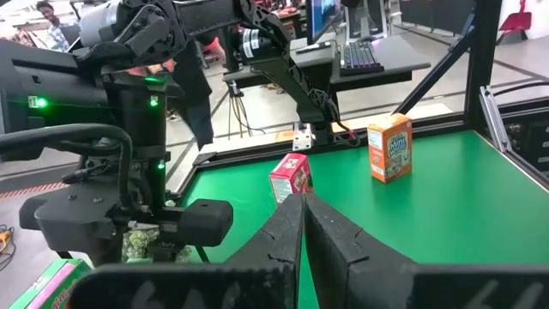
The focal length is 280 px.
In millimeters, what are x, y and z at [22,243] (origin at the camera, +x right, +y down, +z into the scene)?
(-2092, 708, 2264)

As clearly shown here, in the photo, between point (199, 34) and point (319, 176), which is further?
point (319, 176)

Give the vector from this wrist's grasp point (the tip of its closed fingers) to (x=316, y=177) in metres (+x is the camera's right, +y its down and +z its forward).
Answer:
(0.083, 0.027, 0.539)

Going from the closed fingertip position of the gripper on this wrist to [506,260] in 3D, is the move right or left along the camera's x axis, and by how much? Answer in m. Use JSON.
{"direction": "right", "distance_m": 0.304}

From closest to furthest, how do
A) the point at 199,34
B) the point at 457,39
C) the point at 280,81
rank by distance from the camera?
the point at 199,34, the point at 280,81, the point at 457,39

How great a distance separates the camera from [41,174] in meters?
3.444

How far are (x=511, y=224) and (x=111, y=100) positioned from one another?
1.813 feet

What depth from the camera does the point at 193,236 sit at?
24.4 cm

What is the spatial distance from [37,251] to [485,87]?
9.571ft

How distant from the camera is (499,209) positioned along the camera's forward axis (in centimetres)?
45.1

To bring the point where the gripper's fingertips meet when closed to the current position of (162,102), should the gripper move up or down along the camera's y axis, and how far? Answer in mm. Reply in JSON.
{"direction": "up", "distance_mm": 69}

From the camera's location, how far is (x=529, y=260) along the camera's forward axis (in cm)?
37.0

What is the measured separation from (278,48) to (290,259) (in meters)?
0.437

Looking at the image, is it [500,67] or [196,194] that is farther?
[500,67]

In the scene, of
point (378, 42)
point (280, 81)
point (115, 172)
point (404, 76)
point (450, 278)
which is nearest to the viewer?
point (450, 278)

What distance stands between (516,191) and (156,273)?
616 millimetres

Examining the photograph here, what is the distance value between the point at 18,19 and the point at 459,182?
6.434 meters

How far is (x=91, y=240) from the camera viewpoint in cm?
19.9

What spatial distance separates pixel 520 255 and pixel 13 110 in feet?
1.835

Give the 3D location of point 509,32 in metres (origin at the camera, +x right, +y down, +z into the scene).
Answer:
(2.992, -1.606, 3.533)

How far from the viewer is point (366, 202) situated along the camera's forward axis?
1.760ft

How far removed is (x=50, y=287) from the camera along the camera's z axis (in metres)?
0.294

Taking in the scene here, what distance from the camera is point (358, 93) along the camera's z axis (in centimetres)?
331.2

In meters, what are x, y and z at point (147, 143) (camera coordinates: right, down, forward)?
(-0.115, -0.012, 0.246)

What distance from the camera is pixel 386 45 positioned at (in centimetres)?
132.4

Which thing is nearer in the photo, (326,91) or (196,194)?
(196,194)

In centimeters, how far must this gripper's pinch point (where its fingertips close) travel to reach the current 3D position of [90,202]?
18.4
